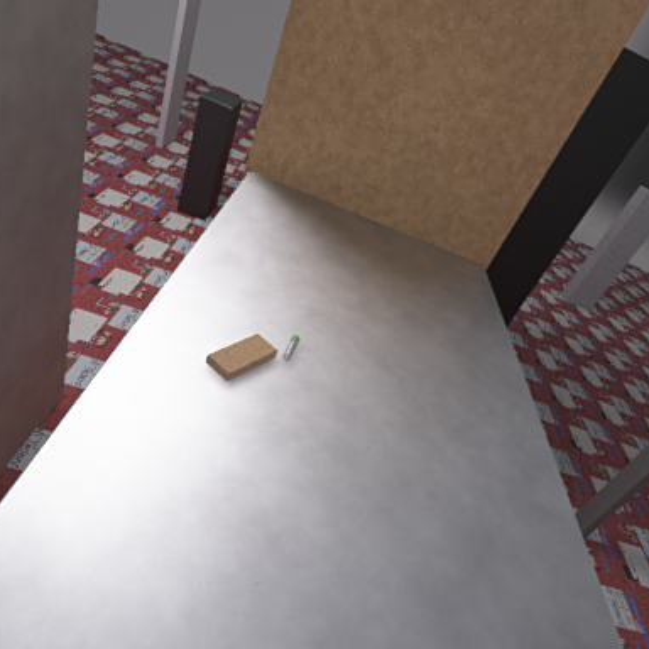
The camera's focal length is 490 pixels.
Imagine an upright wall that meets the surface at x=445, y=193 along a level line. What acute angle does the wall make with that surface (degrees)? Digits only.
0
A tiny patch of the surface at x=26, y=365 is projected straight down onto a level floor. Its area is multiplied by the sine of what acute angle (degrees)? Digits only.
0
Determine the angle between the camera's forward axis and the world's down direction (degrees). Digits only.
56
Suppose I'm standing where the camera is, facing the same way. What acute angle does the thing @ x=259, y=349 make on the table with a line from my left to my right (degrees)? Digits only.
51
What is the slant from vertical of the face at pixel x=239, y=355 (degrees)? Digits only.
89
